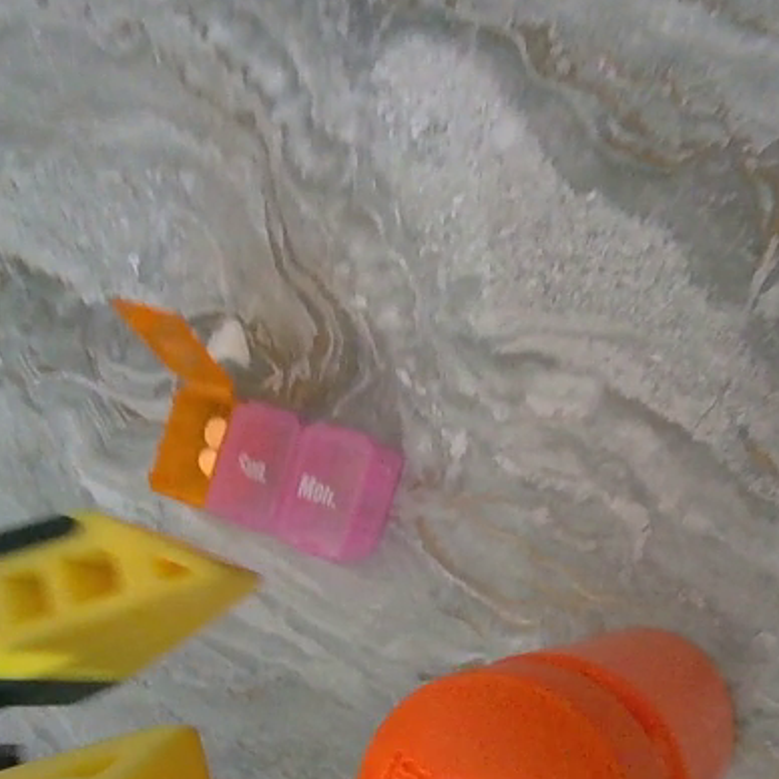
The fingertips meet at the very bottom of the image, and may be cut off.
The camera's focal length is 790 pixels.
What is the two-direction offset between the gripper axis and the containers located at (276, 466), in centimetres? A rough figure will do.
left: 7 / down: 4
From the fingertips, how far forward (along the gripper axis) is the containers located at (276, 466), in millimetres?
157
